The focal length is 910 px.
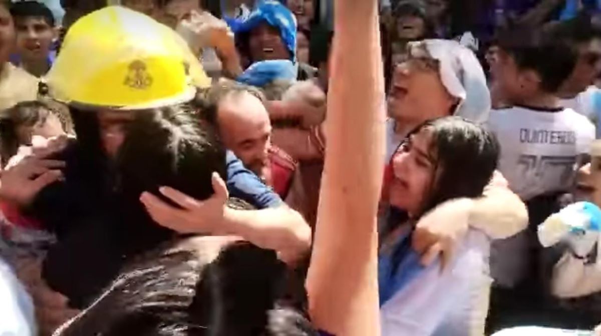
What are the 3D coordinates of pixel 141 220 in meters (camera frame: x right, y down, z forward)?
(-0.17, 0.06, 0.97)

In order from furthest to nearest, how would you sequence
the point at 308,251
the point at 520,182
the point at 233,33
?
the point at 233,33 → the point at 520,182 → the point at 308,251

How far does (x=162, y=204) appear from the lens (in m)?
0.93

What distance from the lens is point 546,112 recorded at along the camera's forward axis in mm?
2438

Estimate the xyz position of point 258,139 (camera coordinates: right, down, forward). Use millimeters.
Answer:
(-75, -50, 1612)

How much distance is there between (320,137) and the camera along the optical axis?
65.5 inches

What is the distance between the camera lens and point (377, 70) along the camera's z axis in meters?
0.76

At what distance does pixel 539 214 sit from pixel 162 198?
1707 mm

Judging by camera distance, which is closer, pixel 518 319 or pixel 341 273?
pixel 341 273

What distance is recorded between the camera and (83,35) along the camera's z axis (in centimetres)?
136

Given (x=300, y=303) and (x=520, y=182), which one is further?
(x=520, y=182)

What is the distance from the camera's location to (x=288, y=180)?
6.01 feet

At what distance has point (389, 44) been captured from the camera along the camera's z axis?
3129 mm

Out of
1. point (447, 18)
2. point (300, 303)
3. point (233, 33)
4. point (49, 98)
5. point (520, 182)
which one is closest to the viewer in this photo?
point (300, 303)

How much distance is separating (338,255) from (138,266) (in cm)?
20

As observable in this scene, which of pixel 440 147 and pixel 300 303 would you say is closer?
pixel 300 303

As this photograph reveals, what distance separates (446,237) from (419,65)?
2.36 feet

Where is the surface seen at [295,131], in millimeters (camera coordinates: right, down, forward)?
(-11, -75, 1871)

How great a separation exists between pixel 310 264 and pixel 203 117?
1.76 feet

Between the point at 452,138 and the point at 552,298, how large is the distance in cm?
79

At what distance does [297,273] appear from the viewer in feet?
3.46

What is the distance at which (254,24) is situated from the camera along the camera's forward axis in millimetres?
3051

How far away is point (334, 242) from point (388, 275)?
73 centimetres
